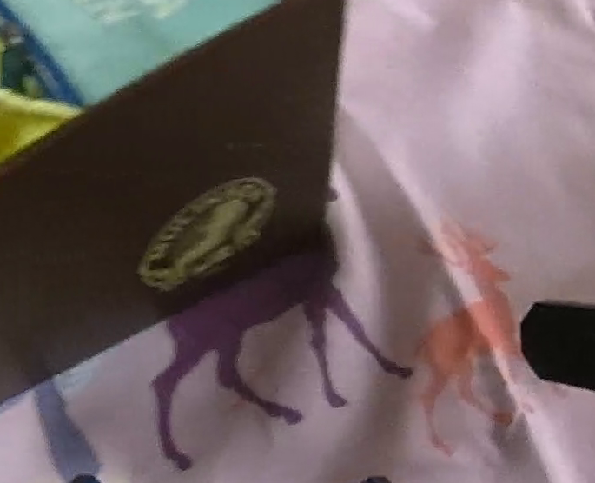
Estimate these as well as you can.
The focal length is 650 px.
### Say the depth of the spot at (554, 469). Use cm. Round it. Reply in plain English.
The depth of the spot at (554, 469) is 19 centimeters.

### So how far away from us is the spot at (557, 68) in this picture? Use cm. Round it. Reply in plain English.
The distance from the camera to the spot at (557, 68) is 29 centimeters.

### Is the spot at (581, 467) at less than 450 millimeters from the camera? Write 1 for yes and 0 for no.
1

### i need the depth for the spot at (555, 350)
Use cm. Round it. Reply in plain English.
Measured from the camera, the spot at (555, 350) is 13 centimeters away.

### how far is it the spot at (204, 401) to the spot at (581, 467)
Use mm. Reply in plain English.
distance from the spot at (204, 401) to the spot at (581, 467) is roughly 129 millimeters

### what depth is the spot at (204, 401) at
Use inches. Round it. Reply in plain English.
The spot at (204, 401) appears at a camera distance of 8 inches.

